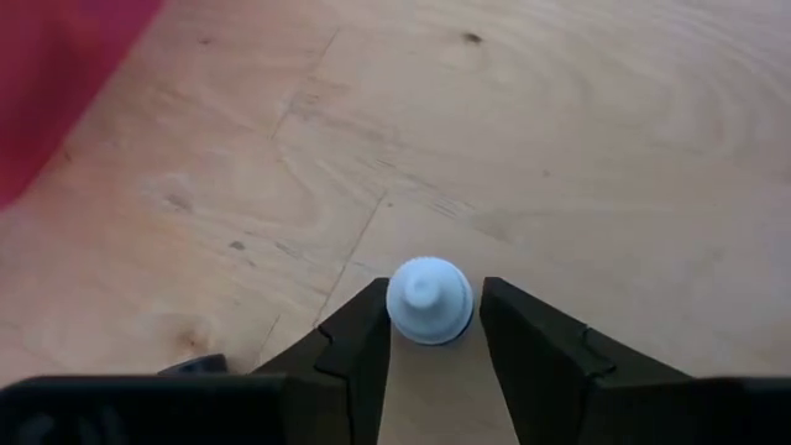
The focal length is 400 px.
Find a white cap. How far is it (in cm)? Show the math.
Pixel: (430, 298)
Endpoints: (430, 257), (430, 345)
Apparent size = 345 - 257 = 88 px
True size: about 2.1 cm
Distance = focal length * true size / apparent size = 400 * 2.1 / 88 = 9.5 cm
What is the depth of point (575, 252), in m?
0.107
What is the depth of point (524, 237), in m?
0.110
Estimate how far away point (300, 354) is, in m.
0.064
